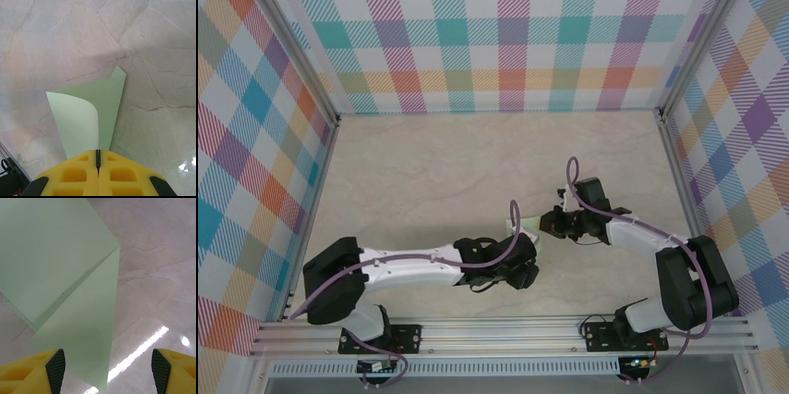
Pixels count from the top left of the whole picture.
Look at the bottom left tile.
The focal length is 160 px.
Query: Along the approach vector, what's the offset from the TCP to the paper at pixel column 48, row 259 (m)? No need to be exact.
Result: Something like 0.05 m.
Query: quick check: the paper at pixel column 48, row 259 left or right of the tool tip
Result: Left, no doubt.
